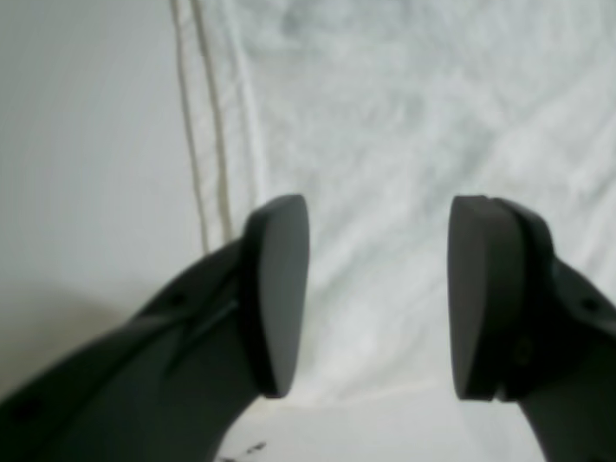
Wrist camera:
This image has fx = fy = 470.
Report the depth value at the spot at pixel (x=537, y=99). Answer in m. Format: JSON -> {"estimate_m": 0.134}
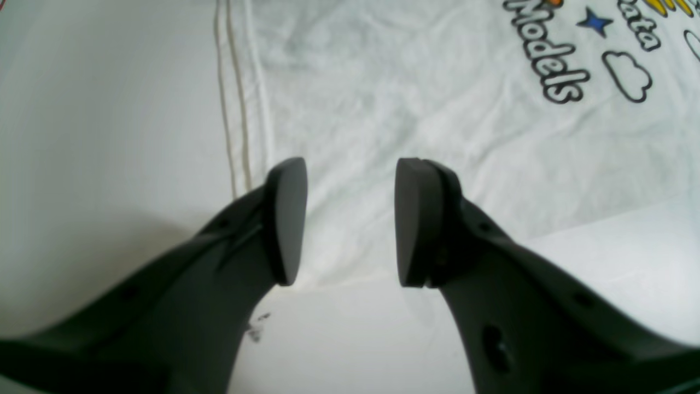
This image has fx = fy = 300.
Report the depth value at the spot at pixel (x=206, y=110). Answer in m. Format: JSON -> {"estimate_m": 0.146}
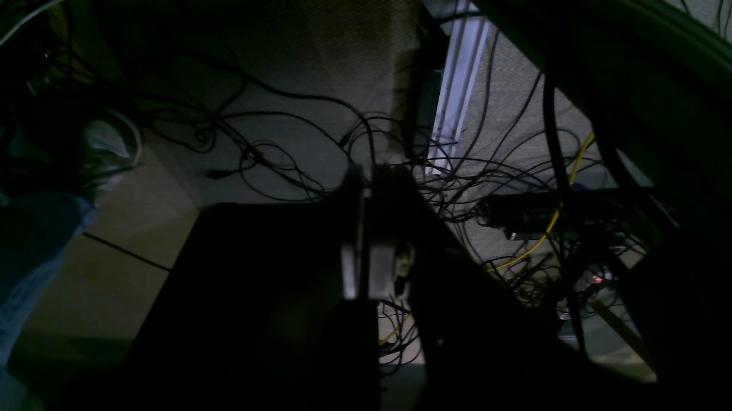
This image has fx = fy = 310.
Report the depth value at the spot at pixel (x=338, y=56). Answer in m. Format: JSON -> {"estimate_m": 0.486}
